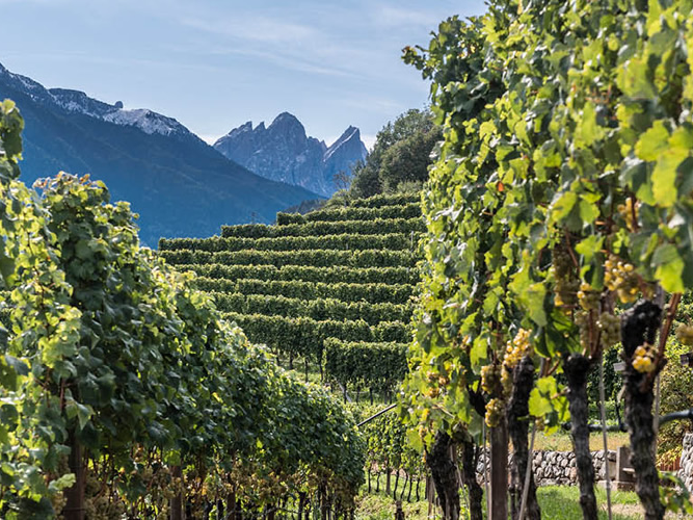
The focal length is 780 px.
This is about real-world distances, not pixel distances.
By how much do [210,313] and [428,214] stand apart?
8.86 ft

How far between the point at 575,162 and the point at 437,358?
262cm

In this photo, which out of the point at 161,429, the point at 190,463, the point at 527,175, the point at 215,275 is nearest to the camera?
the point at 527,175

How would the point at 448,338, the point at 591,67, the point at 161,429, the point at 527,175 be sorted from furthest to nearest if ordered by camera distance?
the point at 161,429
the point at 448,338
the point at 527,175
the point at 591,67

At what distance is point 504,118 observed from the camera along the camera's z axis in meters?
3.60

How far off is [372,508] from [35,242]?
16.4m

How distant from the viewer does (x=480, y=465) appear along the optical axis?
956 inches

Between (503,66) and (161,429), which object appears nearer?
(503,66)

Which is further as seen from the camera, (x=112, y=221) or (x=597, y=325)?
(x=112, y=221)

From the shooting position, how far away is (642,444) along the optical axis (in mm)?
2189

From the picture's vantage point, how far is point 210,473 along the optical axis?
910cm

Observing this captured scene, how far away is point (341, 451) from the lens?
532 inches

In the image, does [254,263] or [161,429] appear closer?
[161,429]

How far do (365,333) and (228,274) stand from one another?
15706mm

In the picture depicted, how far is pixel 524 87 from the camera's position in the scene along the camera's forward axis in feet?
10.7

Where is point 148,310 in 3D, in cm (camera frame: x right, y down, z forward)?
(-135, 34, 539)

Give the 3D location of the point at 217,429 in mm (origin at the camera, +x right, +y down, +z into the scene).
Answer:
(-1143, 1501, 7027)

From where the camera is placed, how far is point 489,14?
4.47 m

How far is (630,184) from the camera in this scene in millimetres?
1775

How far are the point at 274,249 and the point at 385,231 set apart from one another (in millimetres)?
8044

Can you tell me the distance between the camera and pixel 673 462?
16.3 meters

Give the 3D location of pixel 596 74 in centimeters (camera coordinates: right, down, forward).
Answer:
(76, -57, 236)

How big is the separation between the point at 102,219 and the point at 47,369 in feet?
4.63
